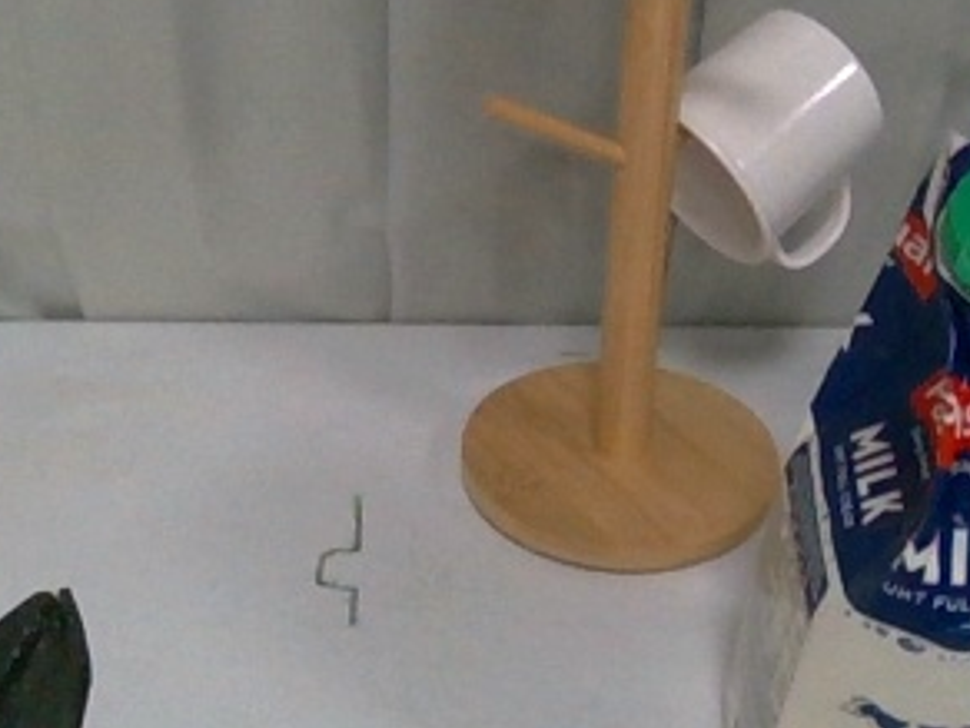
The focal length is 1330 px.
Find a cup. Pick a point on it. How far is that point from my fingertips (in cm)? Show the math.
Where the fingertips would meet: pixel (597, 606), depth ≈ 10.2 cm
Cup: pixel (782, 108), depth ≈ 45.7 cm
Ahead = object depth - fingertip depth = 45.7 - 10.2 = 35.5 cm
Right of the fingertips ≈ 9.5 cm
Down from the fingertips ≈ -9.7 cm
Total distance = sqrt(ahead^2 + right^2 + down^2) = sqrt(35.5^2 + 9.5^2 + (-9.7)^2) = 38.0 cm
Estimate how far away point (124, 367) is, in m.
0.60
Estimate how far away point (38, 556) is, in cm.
48.9
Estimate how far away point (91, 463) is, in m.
0.54
